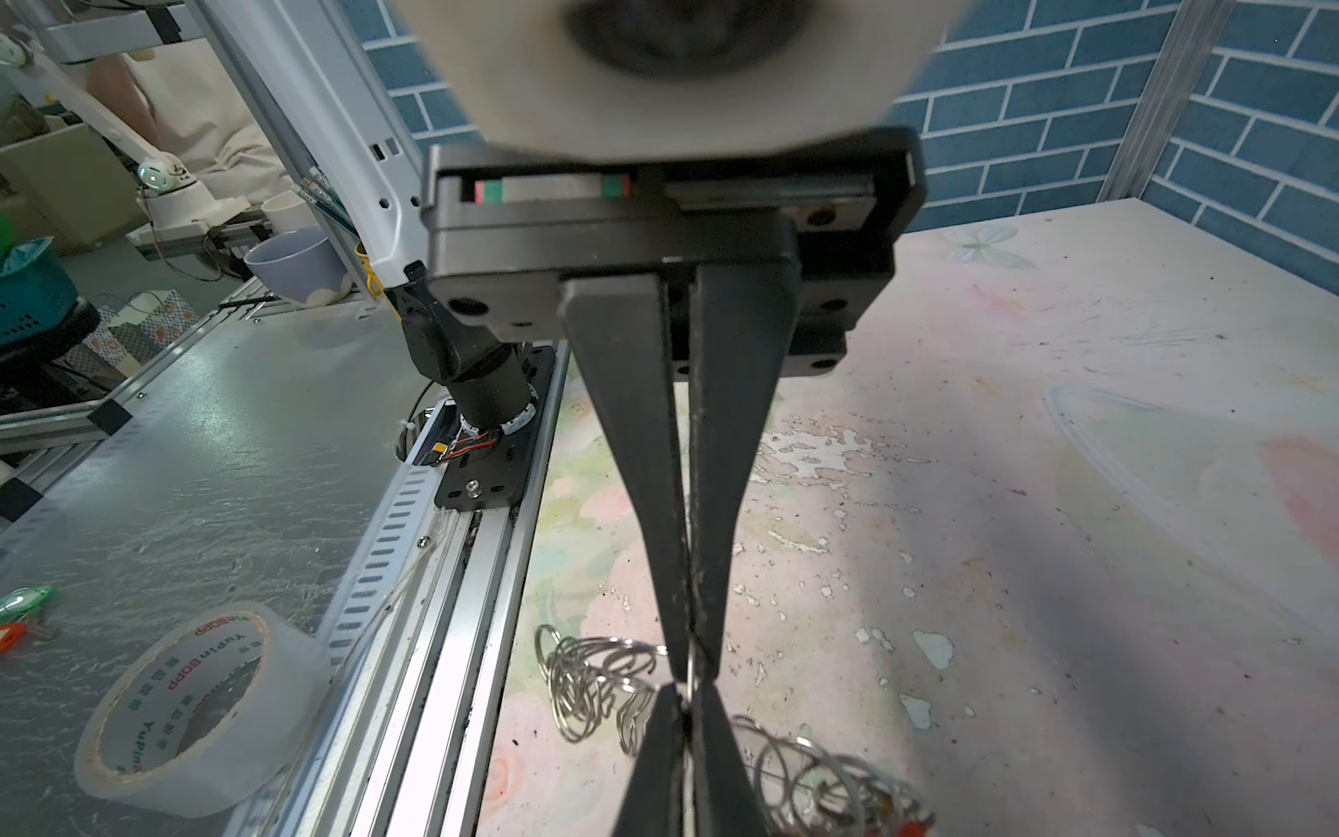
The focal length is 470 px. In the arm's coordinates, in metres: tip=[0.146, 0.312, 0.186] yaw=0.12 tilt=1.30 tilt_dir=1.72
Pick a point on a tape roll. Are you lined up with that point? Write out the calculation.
Tape roll: at (132, 768)
Spot straight below the gripper: below the picture
Error right in the picture ≈ -0.301 m
Error up in the picture ≈ 0.041 m
Picture right, in the arm's axes = (cos(yaw), sin(yaw)) = (cos(0.12), sin(0.12)) = (0.993, 0.120)
Picture up, in the arm's axes = (-sin(yaw), cos(yaw)) = (-0.120, 0.993)
Move = error right × picture right + error up × picture up = -0.301 × (0.993, 0.120) + 0.041 × (-0.120, 0.993) = (-0.304, 0.005) m
Goal = tip + move = (0.146, 0.312) + (-0.304, 0.005) = (-0.158, 0.317) m
Distance to move = √((-0.304)² + 0.005²) = 0.304 m
Lined up (within 0.02 m)? 0.304 ≥ 0.02, so no
